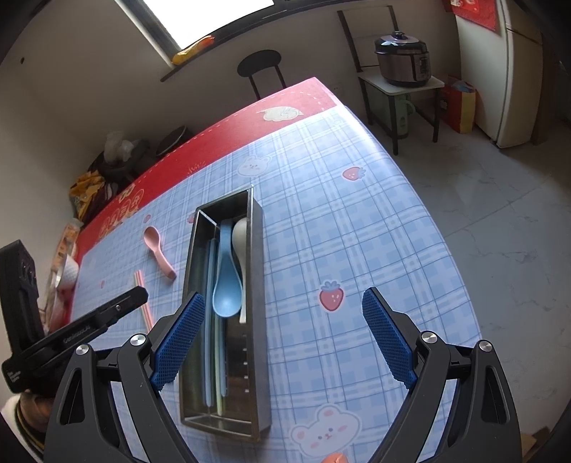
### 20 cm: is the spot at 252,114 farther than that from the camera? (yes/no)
yes

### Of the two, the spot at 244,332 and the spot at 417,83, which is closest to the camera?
the spot at 244,332

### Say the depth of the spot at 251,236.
23.3 cm

